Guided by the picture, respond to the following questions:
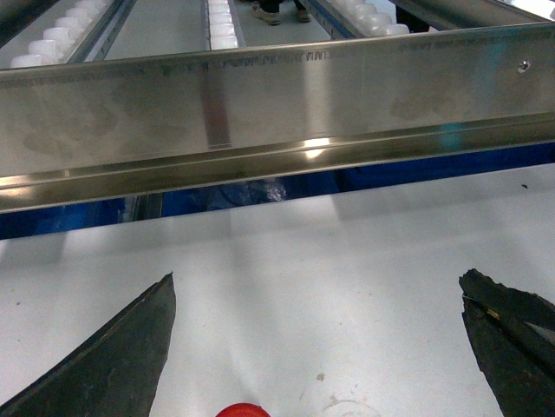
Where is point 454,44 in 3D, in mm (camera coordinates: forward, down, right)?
(221, -110, 107)

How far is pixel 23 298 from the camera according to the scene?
0.299 meters

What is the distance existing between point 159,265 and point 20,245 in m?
0.139

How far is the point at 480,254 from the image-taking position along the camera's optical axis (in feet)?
1.075

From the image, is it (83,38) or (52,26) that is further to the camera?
(52,26)

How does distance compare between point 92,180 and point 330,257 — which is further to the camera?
point 330,257

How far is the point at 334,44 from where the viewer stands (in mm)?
207

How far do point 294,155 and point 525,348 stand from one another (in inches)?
8.32

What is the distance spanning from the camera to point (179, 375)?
0.854 feet

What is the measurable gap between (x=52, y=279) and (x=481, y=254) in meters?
0.392

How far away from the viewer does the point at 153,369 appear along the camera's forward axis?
90mm

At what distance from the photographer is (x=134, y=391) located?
3.25 inches

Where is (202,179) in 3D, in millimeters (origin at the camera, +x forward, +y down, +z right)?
(261, -28, -61)

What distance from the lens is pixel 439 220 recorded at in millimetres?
351

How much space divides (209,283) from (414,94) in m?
0.221

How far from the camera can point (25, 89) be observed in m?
0.194

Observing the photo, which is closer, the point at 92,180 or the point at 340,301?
the point at 92,180
